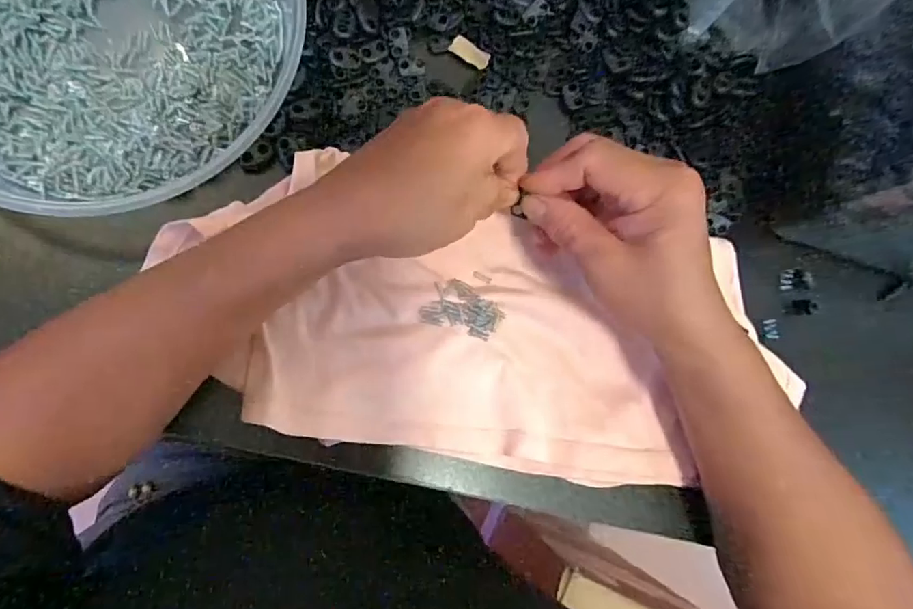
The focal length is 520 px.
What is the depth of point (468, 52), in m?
0.33
